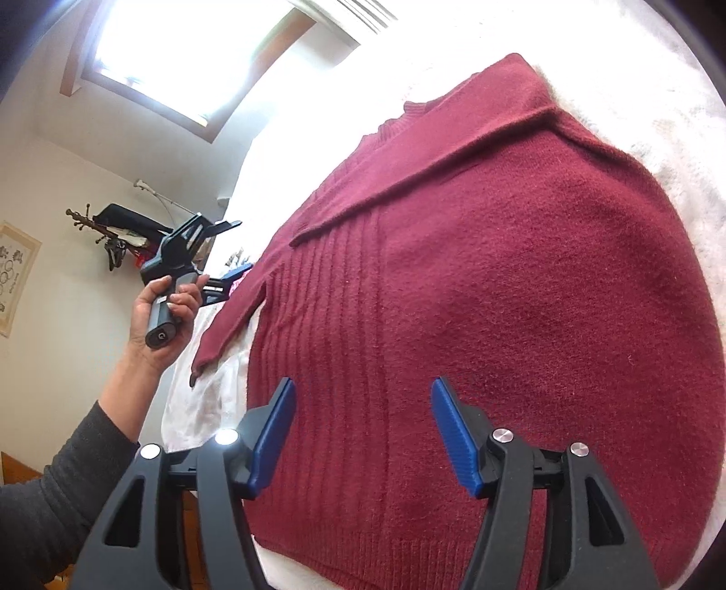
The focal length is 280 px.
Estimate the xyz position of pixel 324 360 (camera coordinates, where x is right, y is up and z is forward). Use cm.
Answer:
(-4.0, -5.1, 28.0)

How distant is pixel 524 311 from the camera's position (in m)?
0.155

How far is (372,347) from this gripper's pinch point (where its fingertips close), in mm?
110

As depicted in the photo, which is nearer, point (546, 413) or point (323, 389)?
point (546, 413)

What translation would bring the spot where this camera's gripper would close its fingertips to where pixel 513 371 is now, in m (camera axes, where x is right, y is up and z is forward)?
(0.091, -0.001, 0.021)

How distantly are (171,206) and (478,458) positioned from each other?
3.085 metres

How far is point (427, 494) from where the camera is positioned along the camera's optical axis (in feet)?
0.521

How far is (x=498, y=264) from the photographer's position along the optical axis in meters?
0.176

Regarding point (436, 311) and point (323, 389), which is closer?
point (436, 311)

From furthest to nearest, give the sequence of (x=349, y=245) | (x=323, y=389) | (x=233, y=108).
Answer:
(x=233, y=108), (x=349, y=245), (x=323, y=389)

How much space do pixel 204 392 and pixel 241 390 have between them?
0.201 metres

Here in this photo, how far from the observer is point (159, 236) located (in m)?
1.716

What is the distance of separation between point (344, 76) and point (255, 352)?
3.470 feet

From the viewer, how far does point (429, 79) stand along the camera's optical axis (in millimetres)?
370

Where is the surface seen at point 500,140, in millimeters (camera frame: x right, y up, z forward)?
(128, 159, 203)

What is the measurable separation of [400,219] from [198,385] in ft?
1.901

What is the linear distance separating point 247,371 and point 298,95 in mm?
2001

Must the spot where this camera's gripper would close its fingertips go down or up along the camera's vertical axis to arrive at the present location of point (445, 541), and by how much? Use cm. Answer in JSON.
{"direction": "down", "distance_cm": 11.8}

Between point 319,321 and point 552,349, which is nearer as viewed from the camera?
point 552,349

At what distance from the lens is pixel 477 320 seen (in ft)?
0.588

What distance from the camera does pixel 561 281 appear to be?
14.1cm

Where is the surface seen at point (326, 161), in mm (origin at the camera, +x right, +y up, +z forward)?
(-83, 329, 554)

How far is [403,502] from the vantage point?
0.167 metres

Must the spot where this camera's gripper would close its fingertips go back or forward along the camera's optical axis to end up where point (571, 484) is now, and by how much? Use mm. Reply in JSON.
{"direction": "back", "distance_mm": 84}

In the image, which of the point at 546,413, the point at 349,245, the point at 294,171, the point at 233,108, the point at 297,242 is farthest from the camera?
the point at 233,108

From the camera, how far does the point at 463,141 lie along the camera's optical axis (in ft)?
0.774

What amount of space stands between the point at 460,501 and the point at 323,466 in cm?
13.7
